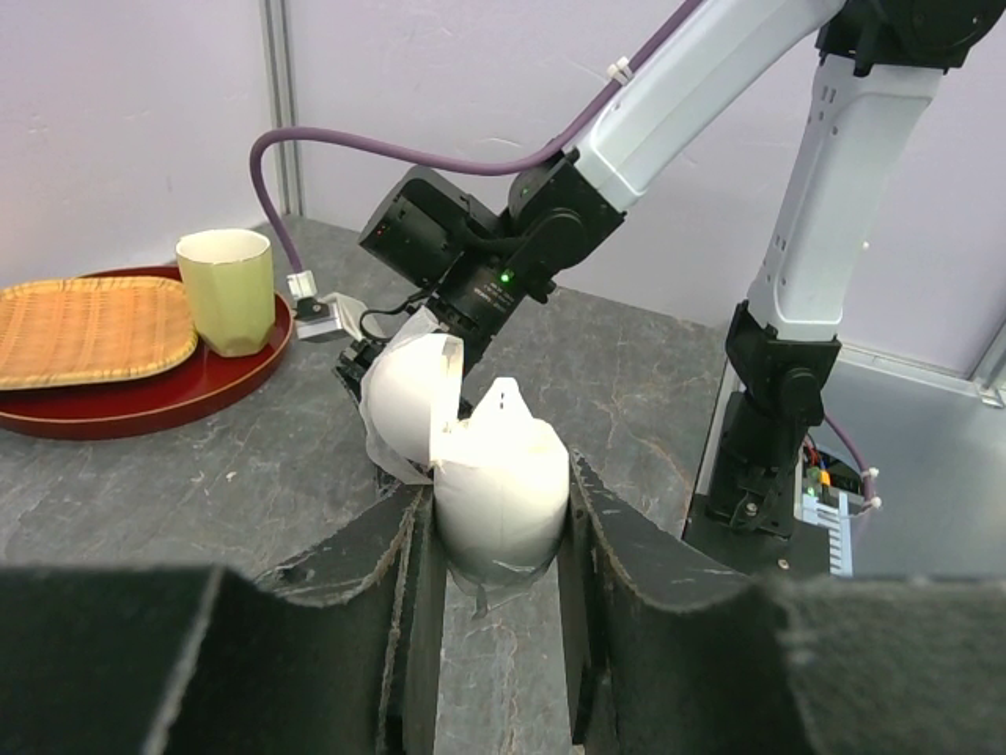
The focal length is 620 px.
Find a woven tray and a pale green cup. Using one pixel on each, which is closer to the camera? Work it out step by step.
Woven tray: at (79, 331), depth ~ 61.8 cm
Pale green cup: at (225, 263), depth ~ 55.4 cm
Comparison: 55.4 < 61.8
Closer: pale green cup
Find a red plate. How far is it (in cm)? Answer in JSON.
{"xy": [208, 381], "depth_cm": 59.1}
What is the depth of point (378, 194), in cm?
95.1
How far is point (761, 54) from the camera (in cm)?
35.3
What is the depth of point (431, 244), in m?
0.41
